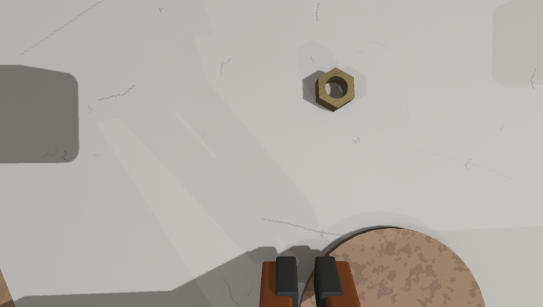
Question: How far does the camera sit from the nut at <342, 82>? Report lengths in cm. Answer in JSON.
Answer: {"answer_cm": 13.9}

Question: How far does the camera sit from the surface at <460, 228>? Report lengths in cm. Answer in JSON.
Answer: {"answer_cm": 14.0}

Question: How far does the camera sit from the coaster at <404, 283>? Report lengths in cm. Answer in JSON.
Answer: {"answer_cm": 13.2}

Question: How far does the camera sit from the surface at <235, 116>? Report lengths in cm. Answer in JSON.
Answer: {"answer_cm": 14.1}

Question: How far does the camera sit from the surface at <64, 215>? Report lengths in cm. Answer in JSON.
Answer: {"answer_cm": 13.4}

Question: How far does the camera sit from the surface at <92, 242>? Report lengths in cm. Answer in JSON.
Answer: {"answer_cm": 13.3}

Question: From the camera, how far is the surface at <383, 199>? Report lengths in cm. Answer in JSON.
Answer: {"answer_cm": 14.0}

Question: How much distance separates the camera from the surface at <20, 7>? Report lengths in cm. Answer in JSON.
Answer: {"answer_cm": 14.2}

